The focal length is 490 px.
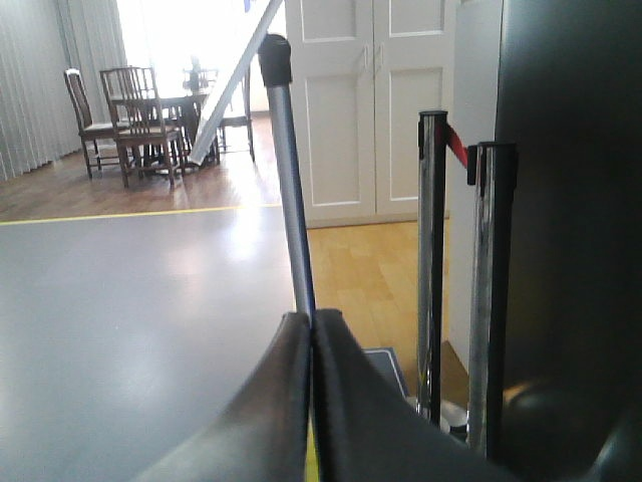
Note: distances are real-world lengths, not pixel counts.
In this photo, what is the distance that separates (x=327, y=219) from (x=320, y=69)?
779 millimetres

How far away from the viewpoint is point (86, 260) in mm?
2837

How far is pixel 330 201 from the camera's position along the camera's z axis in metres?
2.641

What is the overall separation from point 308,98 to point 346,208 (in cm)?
61.0

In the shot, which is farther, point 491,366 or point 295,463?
point 491,366

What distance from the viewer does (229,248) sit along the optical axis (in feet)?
9.516

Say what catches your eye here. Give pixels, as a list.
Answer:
- dark panel (573, 202)

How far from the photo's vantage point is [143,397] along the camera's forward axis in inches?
62.81

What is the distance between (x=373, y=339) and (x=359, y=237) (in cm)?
86.9

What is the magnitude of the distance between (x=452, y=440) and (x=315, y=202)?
2.577 metres

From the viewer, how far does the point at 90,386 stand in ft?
5.512

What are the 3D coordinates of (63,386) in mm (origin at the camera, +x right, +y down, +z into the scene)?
(-827, 566, 1689)

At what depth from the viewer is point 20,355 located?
6.196ft

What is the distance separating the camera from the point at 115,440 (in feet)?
4.657

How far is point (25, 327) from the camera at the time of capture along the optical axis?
210.7 centimetres

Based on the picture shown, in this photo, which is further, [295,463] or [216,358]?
[216,358]

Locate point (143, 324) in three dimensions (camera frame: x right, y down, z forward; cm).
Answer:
(-67.9, 43.8, 206.1)

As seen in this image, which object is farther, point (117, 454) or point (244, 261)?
point (244, 261)
